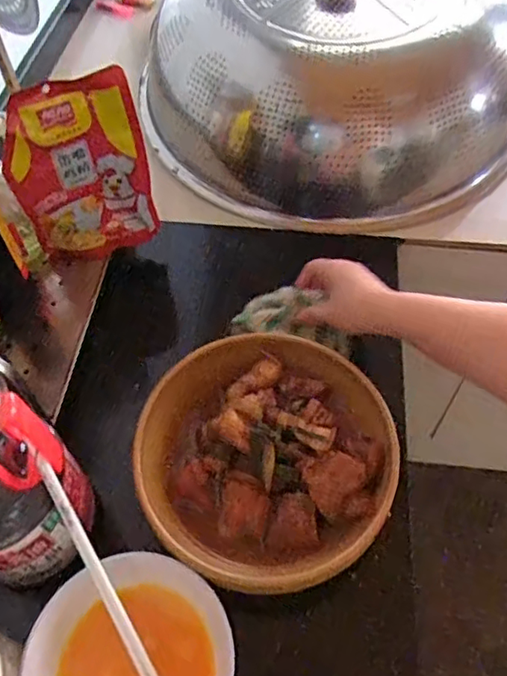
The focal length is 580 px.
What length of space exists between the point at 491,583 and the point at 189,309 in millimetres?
1027

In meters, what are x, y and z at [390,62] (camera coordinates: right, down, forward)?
(0.166, -0.333, 0.687)

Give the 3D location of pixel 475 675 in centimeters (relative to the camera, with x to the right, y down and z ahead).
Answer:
(48.3, 73.5, 130.9)

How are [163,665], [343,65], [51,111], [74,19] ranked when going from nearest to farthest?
[163,665]
[51,111]
[343,65]
[74,19]

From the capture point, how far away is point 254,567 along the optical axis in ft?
1.545

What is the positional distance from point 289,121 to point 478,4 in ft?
1.572

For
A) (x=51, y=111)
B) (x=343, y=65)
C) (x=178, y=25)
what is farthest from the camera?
(x=178, y=25)

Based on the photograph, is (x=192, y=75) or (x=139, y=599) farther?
(x=192, y=75)

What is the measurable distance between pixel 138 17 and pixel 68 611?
3.377 feet

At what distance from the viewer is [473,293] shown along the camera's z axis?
2.588ft

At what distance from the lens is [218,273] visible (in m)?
0.784

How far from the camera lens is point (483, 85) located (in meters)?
0.775

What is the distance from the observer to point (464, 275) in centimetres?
77.1

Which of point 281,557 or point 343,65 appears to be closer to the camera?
point 281,557

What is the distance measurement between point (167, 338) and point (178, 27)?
0.420 m

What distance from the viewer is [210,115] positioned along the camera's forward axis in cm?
73.3

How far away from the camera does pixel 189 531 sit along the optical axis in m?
0.488

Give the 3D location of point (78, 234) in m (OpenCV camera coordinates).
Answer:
(-0.203, -0.120, 0.662)

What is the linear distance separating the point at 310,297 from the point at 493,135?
0.403 m

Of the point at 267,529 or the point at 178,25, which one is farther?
the point at 178,25

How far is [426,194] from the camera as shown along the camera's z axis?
74.1 cm

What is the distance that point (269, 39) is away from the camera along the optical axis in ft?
2.320

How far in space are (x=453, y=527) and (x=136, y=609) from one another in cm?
109.7
